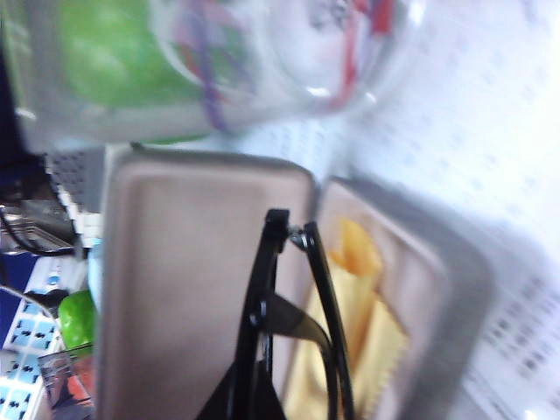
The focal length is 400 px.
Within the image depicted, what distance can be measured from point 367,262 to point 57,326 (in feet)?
1.600

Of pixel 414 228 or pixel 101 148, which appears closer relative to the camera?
pixel 414 228

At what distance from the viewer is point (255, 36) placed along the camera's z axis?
0.166 m

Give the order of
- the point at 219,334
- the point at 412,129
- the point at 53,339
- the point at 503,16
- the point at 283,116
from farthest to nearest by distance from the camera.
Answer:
the point at 53,339
the point at 283,116
the point at 219,334
the point at 412,129
the point at 503,16

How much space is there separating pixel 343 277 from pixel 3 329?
59.8 cm

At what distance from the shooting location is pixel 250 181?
118 millimetres

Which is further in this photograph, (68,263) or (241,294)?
(68,263)

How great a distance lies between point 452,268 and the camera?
0.346 feet

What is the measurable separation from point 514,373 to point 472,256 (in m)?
0.032

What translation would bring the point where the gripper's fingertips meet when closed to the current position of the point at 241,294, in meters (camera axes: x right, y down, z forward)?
(-0.005, -0.009, 0.036)

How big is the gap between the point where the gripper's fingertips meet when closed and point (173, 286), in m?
0.039

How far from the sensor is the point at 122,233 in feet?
0.353

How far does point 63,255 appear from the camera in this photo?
0.558 m

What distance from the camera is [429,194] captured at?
4.45 inches

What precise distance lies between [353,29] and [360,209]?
0.054 meters

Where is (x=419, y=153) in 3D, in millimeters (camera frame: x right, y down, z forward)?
(38, -16, 113)

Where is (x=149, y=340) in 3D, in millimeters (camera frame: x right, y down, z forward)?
(-43, 42, 126)

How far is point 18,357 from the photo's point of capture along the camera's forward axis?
0.528m

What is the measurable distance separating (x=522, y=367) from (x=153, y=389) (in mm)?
112

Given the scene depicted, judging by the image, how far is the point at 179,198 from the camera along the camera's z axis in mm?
110

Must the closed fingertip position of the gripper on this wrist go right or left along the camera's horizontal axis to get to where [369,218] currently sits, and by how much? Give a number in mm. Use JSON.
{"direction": "right", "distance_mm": 35}

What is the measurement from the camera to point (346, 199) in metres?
0.129

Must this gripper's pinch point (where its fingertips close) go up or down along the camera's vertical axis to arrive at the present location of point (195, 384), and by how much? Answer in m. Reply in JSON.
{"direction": "down", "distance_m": 0.025}

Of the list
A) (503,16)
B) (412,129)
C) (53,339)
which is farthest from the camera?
(53,339)

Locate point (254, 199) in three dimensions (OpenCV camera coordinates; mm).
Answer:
(-9, -3, 120)

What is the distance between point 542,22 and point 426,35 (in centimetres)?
2.7

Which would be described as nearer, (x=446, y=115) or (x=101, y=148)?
(x=446, y=115)
